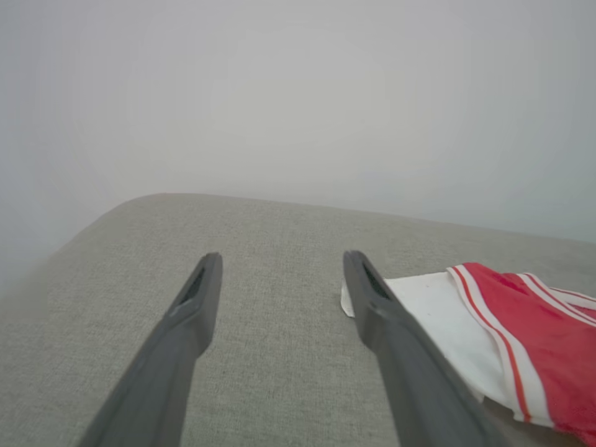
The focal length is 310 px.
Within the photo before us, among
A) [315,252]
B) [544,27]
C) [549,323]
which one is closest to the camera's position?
[549,323]

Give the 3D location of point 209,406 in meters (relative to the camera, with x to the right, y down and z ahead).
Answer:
(-0.055, 0.115, 0.189)

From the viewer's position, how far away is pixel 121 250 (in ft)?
1.066

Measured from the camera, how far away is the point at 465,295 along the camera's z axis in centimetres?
26.8

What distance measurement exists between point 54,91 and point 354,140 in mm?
561

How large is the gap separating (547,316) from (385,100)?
37.1 cm

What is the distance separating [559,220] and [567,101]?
0.735 feet

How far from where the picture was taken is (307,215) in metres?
0.405

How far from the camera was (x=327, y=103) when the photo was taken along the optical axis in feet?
1.645

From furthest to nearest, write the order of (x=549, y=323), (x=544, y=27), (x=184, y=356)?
(x=544, y=27) → (x=549, y=323) → (x=184, y=356)

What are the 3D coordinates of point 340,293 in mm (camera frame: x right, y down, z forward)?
(37, 61, 272)

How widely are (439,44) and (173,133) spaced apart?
1.513 ft

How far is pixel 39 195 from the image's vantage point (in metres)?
0.661

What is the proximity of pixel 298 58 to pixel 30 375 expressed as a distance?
1.607 feet

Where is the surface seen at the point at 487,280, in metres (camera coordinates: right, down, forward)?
(0.168, 0.051, 0.279)

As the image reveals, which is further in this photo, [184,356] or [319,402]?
[319,402]

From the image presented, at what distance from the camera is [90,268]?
0.979 feet

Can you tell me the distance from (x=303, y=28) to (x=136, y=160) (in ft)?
1.287

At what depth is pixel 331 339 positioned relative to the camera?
0.769 ft

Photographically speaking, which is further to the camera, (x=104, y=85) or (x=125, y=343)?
(x=104, y=85)

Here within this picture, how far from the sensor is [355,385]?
0.675ft

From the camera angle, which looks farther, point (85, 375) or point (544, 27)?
point (544, 27)

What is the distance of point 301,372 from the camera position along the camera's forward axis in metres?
0.211
